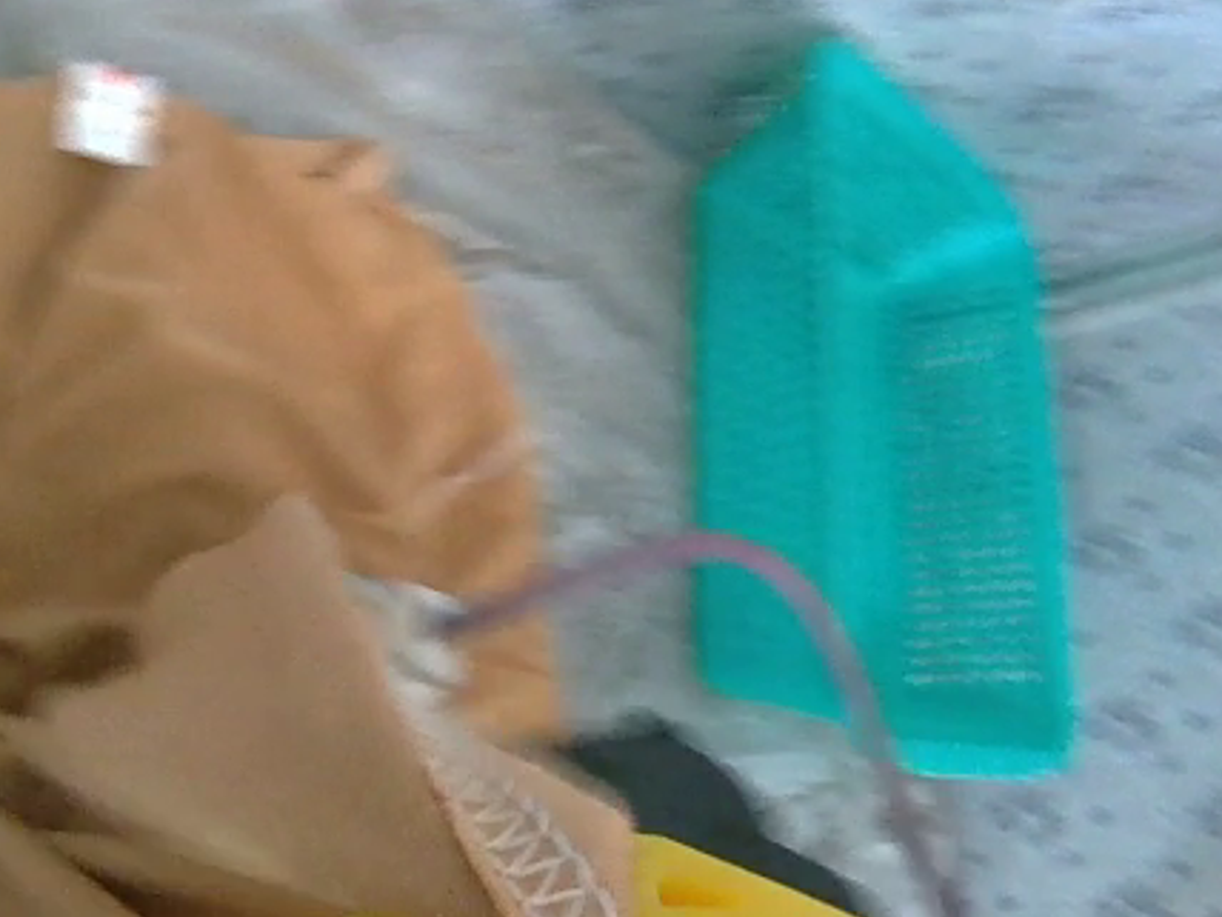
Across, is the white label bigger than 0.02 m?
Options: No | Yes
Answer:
Yes
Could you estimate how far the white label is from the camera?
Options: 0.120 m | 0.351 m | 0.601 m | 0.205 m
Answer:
0.351 m
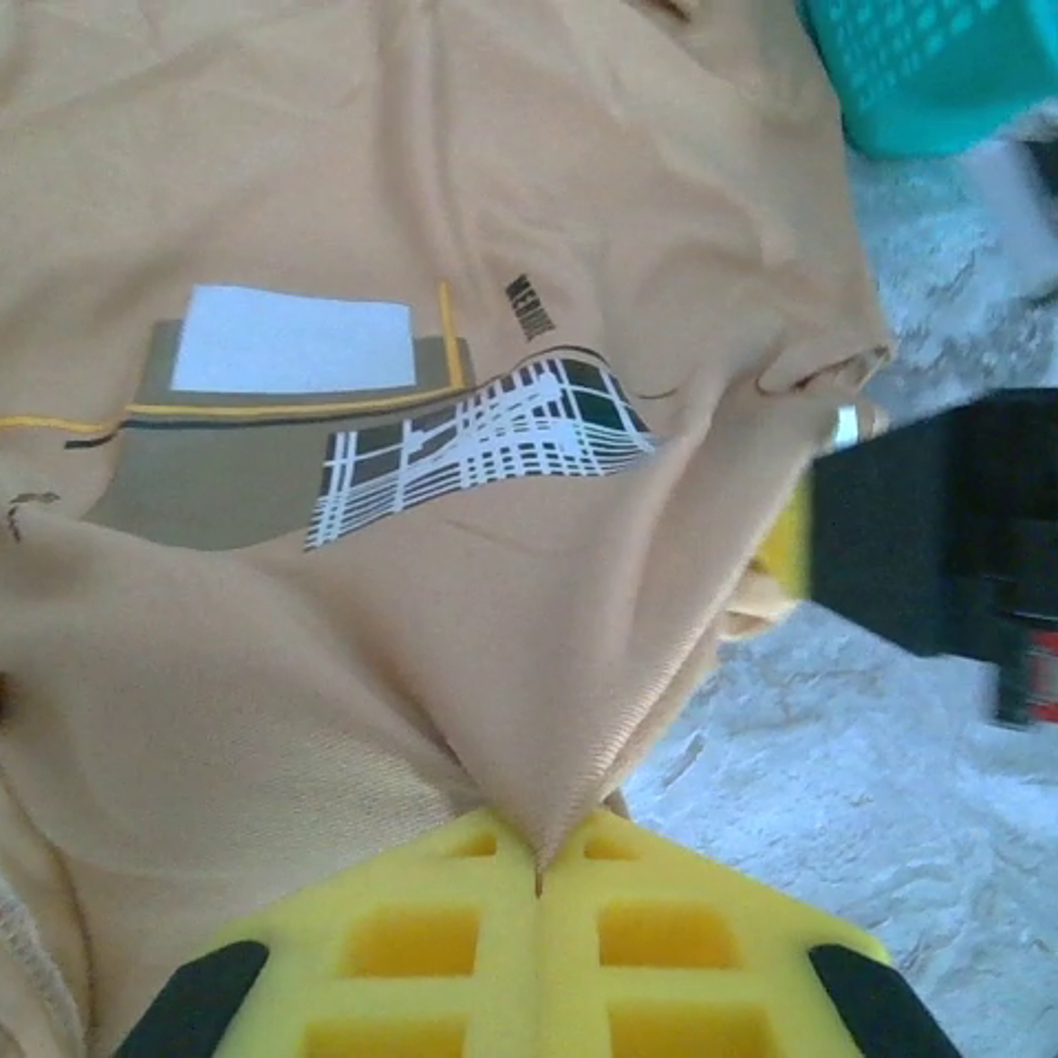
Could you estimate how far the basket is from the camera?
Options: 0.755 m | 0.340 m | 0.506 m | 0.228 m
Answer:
0.340 m
